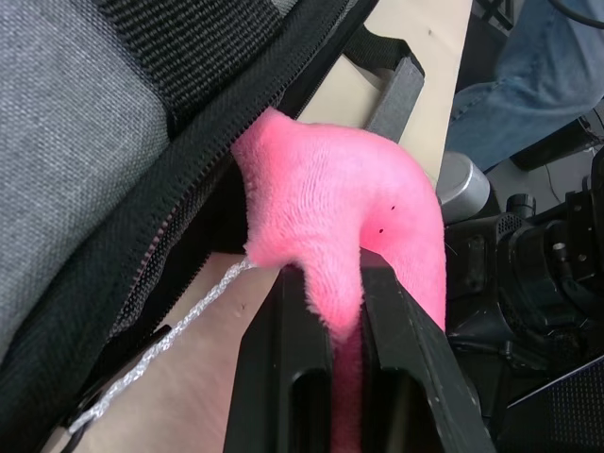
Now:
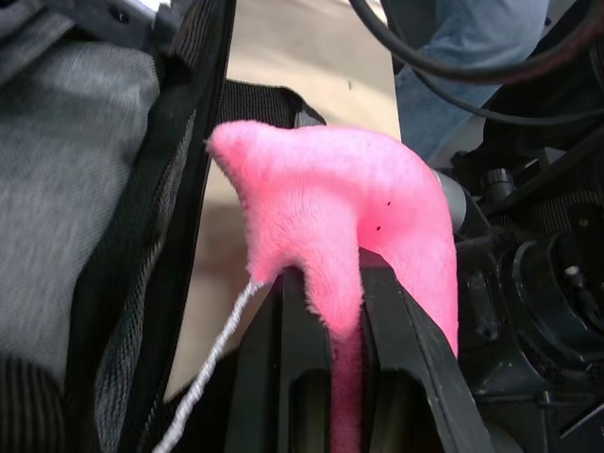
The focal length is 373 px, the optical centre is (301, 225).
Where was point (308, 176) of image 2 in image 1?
moved
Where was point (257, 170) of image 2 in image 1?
moved
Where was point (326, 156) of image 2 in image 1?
moved
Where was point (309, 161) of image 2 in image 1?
moved
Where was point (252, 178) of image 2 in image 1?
moved
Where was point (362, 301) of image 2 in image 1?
on the gripper
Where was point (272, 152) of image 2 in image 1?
moved
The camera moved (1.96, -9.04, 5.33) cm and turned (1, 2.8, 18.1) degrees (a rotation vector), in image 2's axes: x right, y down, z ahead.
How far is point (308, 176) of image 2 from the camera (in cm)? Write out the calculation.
In image 1: it moved, so can't triangulate
Depth: about 8.5 cm
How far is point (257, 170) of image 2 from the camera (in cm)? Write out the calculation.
In image 1: it moved, so can't triangulate
Depth: about 8.7 cm
